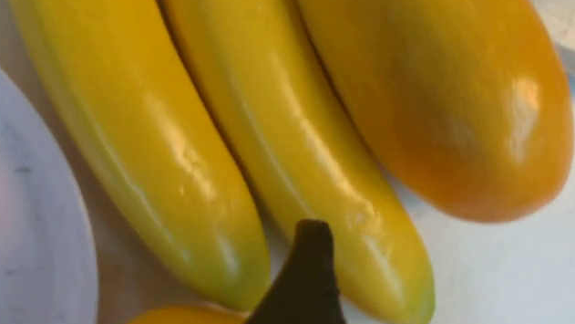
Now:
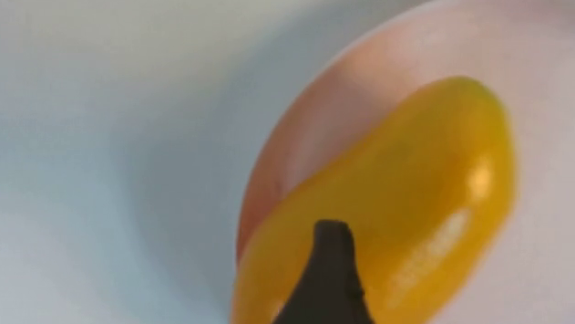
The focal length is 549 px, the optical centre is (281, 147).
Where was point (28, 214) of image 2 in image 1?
out of view
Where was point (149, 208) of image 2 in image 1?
out of view
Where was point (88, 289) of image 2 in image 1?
out of view
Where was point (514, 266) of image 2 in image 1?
out of view
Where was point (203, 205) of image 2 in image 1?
out of view
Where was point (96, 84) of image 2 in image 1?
out of view
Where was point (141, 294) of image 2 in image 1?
out of view
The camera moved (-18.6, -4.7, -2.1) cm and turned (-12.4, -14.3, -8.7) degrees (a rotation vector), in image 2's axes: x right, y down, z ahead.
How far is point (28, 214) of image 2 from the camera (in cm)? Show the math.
Match in image 1: out of view, so can't triangulate
Depth by eye: about 22.5 cm
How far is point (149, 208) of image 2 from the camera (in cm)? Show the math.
Match in image 1: out of view, so can't triangulate
Depth by eye: about 22.1 cm
